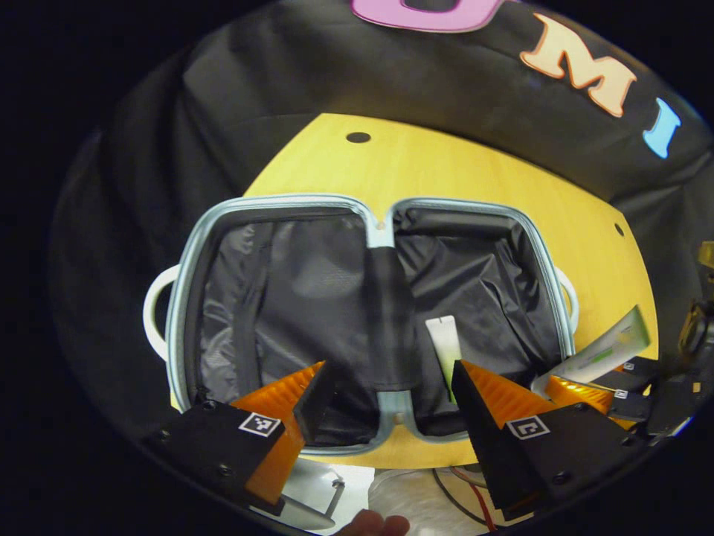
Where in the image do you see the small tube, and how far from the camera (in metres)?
[445,345], 0.245 metres

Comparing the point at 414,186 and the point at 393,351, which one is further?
the point at 414,186

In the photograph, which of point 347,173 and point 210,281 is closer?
point 210,281

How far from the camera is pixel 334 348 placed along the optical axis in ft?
0.76

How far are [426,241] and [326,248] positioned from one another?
0.455 ft

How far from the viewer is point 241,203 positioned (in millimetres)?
276

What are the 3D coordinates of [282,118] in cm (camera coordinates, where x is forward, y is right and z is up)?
(54.6, -24.0, 48.9)

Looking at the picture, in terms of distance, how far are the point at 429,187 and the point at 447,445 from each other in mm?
469

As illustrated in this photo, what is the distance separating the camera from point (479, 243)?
318mm

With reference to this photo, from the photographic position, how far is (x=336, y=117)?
1.698ft

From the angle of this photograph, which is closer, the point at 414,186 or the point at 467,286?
the point at 467,286

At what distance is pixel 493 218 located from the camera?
291 mm

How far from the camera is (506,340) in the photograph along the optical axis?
0.25 m

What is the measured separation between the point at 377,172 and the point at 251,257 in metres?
0.28

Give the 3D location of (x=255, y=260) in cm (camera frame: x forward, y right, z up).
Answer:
(27.0, -12.4, 1.0)

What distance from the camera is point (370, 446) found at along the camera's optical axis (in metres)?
0.17

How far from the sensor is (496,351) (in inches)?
9.78

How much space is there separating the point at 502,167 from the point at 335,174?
0.40m
